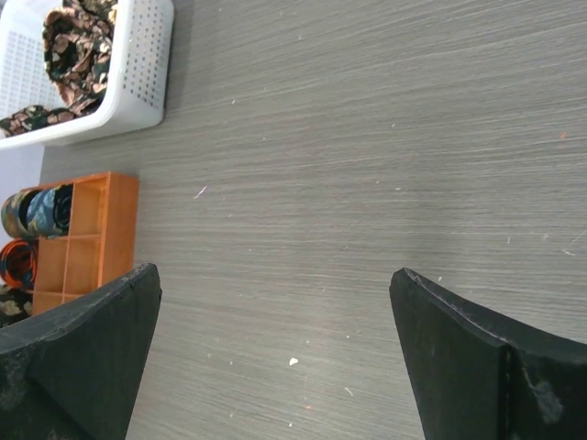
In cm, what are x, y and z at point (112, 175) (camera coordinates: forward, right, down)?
(54.1, -25.1, -6.1)

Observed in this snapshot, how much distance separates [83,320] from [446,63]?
38.0cm

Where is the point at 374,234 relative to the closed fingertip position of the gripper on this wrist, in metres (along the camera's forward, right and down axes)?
(0.235, 0.085, -0.006)

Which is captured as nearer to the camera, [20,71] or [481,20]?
[481,20]

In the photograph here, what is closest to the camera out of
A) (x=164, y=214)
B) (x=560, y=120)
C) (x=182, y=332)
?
(x=560, y=120)

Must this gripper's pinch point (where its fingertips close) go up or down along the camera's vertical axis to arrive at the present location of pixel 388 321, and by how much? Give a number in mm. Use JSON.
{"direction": "down", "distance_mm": 73}

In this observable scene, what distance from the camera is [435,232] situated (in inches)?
13.99

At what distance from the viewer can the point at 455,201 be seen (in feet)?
1.15

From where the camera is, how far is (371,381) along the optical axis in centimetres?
36.6

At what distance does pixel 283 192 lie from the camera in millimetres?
445

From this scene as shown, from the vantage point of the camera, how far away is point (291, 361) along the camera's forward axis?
0.41m

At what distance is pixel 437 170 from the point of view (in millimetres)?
362

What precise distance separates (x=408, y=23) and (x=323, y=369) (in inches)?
13.95

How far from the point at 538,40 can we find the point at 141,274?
368 millimetres

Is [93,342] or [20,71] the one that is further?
[20,71]

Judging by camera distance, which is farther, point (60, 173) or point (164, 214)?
point (60, 173)

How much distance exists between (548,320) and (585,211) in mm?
87

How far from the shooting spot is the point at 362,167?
0.40m

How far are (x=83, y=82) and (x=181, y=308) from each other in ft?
1.21

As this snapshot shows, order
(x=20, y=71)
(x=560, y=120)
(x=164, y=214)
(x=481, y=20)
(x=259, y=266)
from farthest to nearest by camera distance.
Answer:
(x=20, y=71) → (x=164, y=214) → (x=259, y=266) → (x=481, y=20) → (x=560, y=120)

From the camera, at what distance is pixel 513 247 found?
32.3 centimetres

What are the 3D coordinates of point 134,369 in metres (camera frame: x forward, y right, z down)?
(0.120, -0.049, 0.046)

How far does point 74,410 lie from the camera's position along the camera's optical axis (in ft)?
0.28

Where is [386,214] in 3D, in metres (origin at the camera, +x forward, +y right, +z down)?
(0.381, 0.088, -0.005)

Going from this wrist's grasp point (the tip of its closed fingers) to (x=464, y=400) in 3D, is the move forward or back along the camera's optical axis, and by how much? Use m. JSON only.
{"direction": "back", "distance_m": 0.059}

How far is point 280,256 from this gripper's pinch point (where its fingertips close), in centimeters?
28.8

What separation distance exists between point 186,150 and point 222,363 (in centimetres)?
28.0
